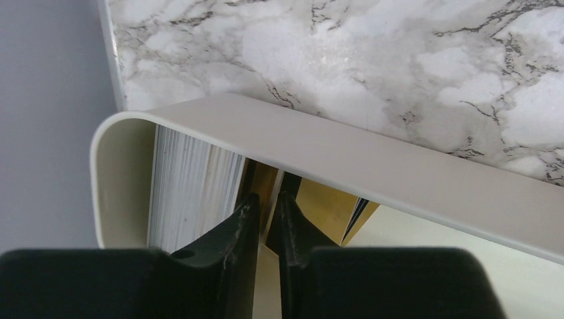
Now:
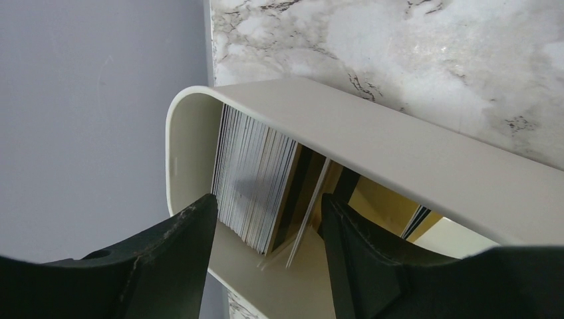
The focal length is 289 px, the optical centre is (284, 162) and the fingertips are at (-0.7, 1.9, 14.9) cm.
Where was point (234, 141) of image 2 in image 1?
[172, 163]
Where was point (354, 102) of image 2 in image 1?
[280, 111]
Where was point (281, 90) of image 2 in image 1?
[215, 107]
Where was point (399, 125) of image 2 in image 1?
[322, 129]
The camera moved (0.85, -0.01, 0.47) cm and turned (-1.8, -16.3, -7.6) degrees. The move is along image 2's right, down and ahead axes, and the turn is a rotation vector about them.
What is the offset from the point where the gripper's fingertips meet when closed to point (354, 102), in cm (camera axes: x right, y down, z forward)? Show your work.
Same point in image 1: (280, 111)
Lens distortion: small, but there's too little parallax to triangulate reliably
Depth by eye ≈ 15.0 cm
Right of the camera = (x − centre x) × depth / focal length = (354 − 284) × 15.0 / 289 = 3.6 cm
Down from the camera = (y − centre y) × depth / focal length = (102 − 162) × 15.0 / 289 = -3.1 cm
Offset = (right, down, depth) − fingertips = (3.6, -3.1, 15.0) − (-0.7, 1.9, 14.9) = (4.3, -5.0, 0.1) cm
Would closing now pinch that exact spot? no
